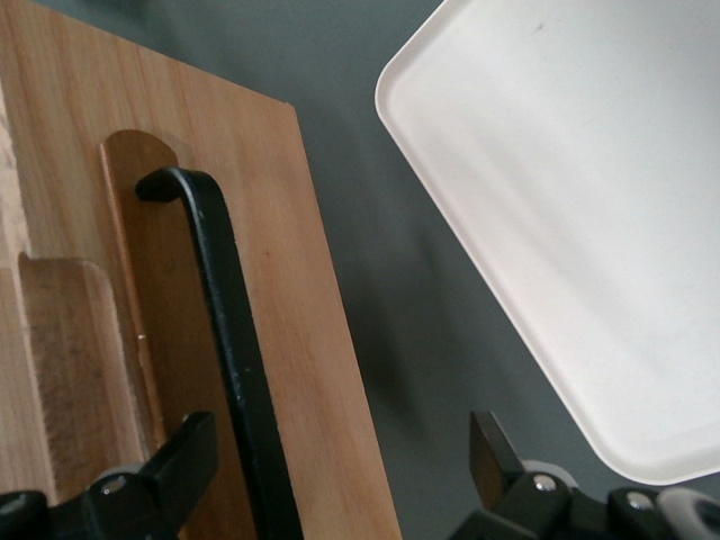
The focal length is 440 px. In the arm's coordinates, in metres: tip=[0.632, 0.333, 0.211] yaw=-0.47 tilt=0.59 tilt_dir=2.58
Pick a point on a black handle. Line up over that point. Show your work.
Black handle: at (231, 338)
Spot straight below the gripper: (338, 419)
Offset right in the image ≈ -0.010 m
Offset up in the image ≈ 0.037 m
Image right, in the arm's axes = (cos(yaw), sin(yaw)) = (cos(-0.47), sin(-0.47)) = (0.892, -0.453)
Image up, in the arm's axes = (-sin(yaw), cos(yaw)) = (0.453, 0.892)
Move = offset right × image right + offset up × image up = -0.010 × (0.892, -0.453) + 0.037 × (0.453, 0.892) = (0.008, 0.038) m
Target = tip + move = (0.632, 0.333) + (0.008, 0.038) = (0.640, 0.371) m
Length of the move = √(0.008² + 0.038²) = 0.039 m
Lined up to begin with (within 0.02 m)? 0.039 ≥ 0.02, so no
